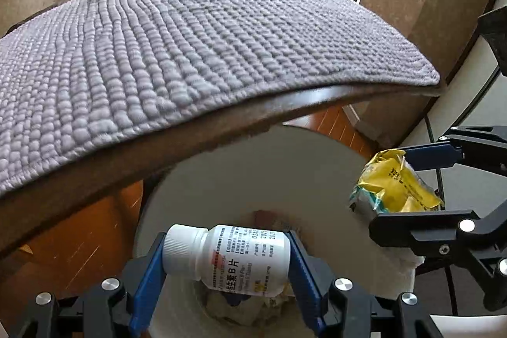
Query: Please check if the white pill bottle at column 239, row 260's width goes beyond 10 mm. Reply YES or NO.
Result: YES
